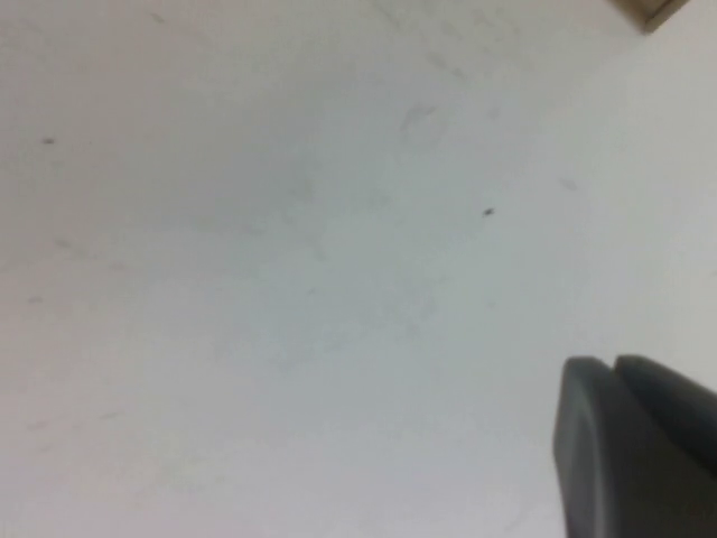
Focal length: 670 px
> I need to know if the spot at pixel <574, 448> is closer than 69 millimeters to the camera. (yes/no)
no
> Work out how far the spot at pixel <543, 434> is from the camera's viewpoint. No need to be exact.
About 318 millimeters.
> Guess how far the spot at pixel <96, 50> is from the lens. No need to be exact.
I'd say 309 millimeters.
> distance from camera to the spot at pixel <456, 355>? No need to be exact.
It's about 316 millimeters away.
> I'd like the distance from the camera to the spot at pixel <236, 361>. No need to be exact.
Around 291 millimeters.
> Verify: the spot at pixel <707, 144> has smaller depth from the camera than the spot at pixel <194, 67>. (yes/no)
no
> Any idea how far the spot at pixel <543, 434> is from the spot at pixel <194, 67>? No need to be exact.
Close to 237 millimeters.
